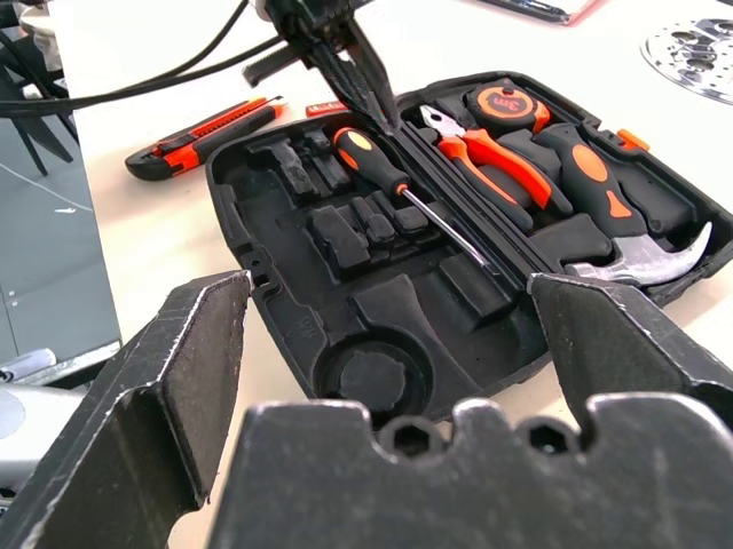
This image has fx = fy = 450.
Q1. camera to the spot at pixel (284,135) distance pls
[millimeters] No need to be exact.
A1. It's 334 mm away.

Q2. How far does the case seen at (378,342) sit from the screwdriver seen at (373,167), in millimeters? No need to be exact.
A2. Close to 133 mm.

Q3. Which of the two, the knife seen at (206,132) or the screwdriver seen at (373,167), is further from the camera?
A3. The knife sits farther back.

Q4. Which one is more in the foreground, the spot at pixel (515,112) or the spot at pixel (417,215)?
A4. The spot at pixel (417,215).

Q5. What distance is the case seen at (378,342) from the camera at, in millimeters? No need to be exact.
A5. I'd say 237 mm.

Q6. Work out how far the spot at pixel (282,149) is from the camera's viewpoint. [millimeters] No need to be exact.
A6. Close to 326 mm.

